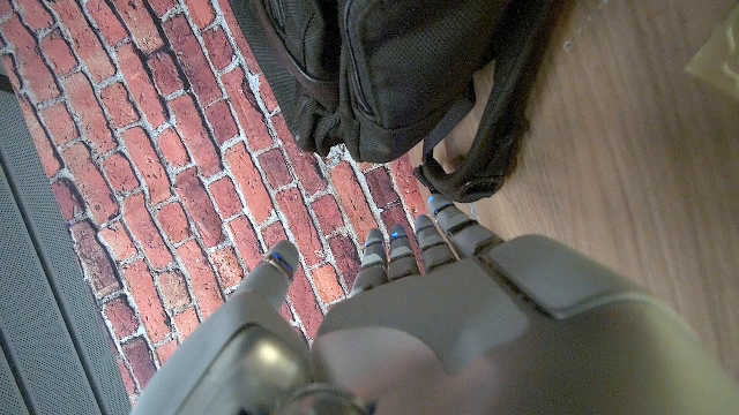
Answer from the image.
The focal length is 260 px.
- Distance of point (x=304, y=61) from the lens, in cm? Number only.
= 16.1
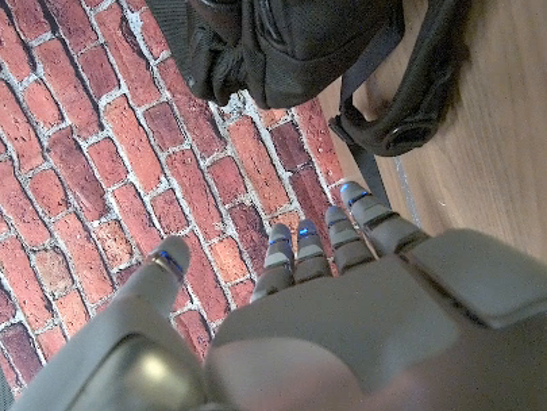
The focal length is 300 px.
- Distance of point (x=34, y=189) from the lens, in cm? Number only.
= 60.7
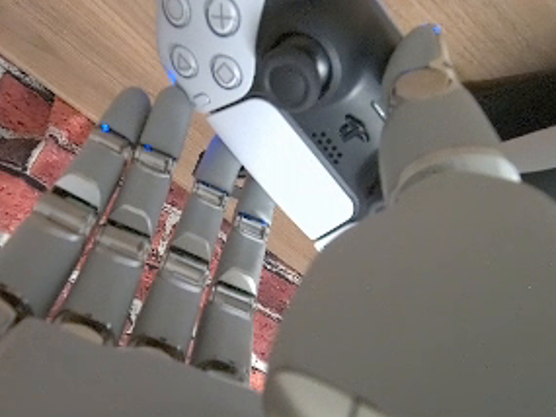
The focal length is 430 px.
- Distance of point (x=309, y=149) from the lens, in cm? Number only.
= 12.8
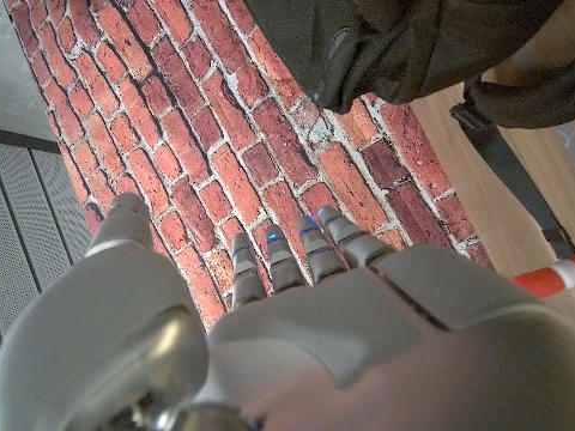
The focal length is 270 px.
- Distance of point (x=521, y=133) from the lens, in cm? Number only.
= 32.5
